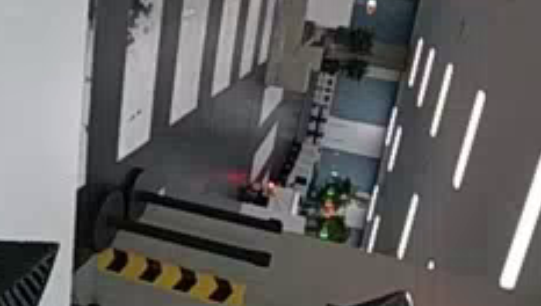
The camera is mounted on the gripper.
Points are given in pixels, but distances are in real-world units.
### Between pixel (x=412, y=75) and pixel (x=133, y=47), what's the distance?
The distance is about 10766 mm.

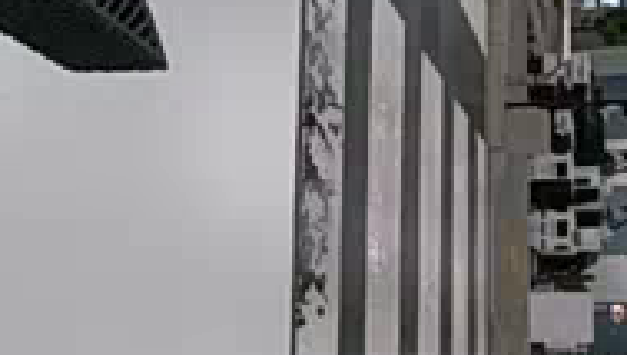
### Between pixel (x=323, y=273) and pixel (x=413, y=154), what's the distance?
The distance is about 1477 mm.

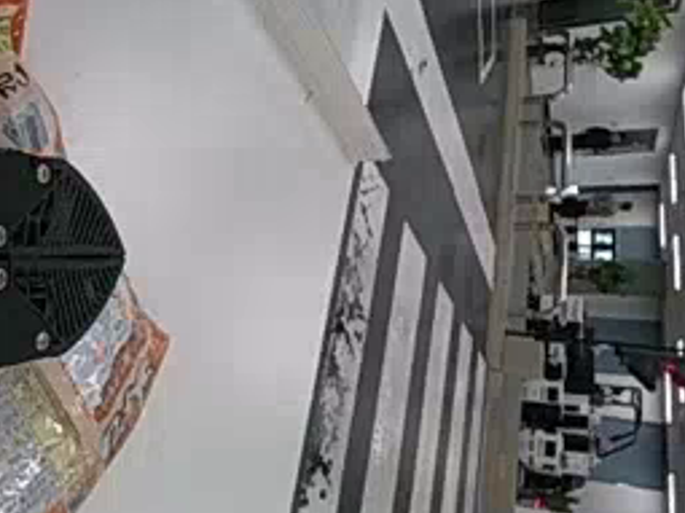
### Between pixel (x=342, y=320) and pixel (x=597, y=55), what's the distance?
The distance is about 7060 mm.

